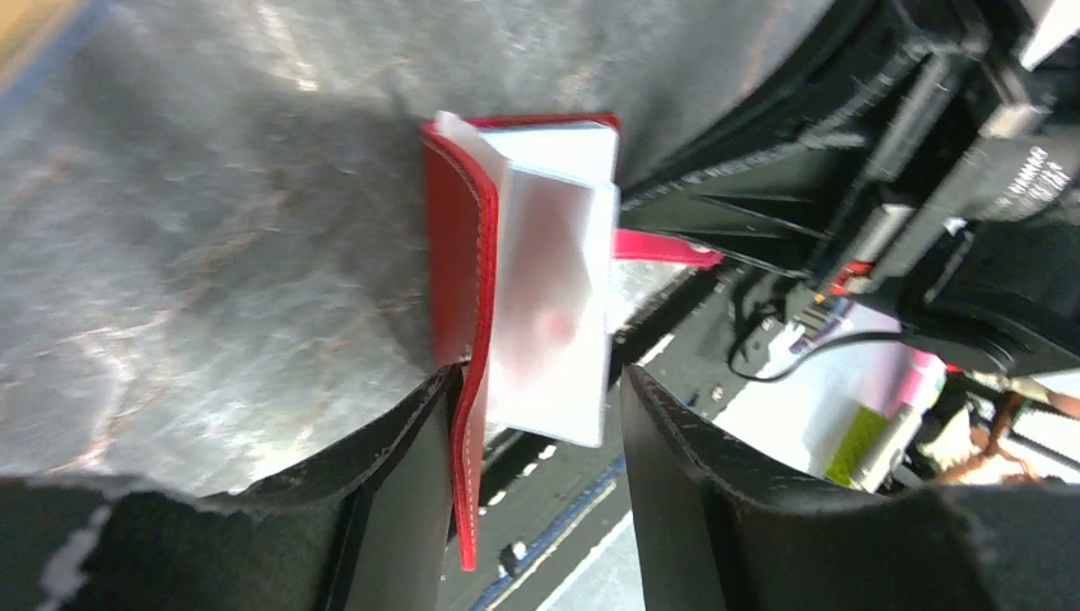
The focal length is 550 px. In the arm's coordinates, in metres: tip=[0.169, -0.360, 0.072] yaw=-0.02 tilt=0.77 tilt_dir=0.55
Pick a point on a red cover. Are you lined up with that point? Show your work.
Red cover: pixel (451, 234)
Going straight down, the gripper lands at: (447, 308)
Error right in the image ≈ 0.001 m
Error up in the image ≈ 0.027 m
Image right, in the arm's axes = (cos(yaw), sin(yaw)) = (cos(-0.02), sin(-0.02)) = (1.000, -0.020)
Image up, in the arm's axes = (-sin(yaw), cos(yaw)) = (0.020, 1.000)
Move = error right × image right + error up × image up = 0.001 × (1.000, -0.020) + 0.027 × (0.020, 1.000) = (0.002, 0.027) m
New position = tip + move = (0.169, -0.360) + (0.002, 0.027) = (0.171, -0.333) m
Distance to move = √(0.002² + 0.027²) = 0.027 m
Lined up (within 0.02 m)? 0.027 ≥ 0.02, so no
